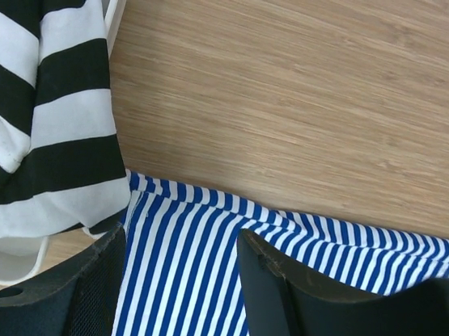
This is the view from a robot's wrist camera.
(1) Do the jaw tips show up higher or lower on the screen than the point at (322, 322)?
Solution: higher
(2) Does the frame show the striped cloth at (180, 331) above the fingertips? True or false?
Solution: false
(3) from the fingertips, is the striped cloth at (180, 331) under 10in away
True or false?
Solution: true
